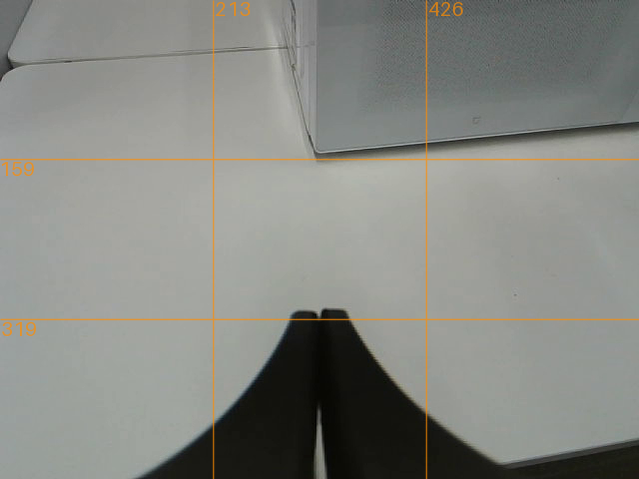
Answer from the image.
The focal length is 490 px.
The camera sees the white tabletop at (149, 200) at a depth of 49 cm.
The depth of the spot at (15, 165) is 52 cm.
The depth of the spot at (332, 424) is 9 cm.
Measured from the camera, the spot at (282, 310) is 41 cm away.
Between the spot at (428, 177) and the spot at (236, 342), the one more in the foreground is the spot at (236, 342).
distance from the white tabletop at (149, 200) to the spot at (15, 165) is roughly 16 cm
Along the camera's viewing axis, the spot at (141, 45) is 68 cm out.
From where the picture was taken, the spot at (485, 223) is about 48 cm away.
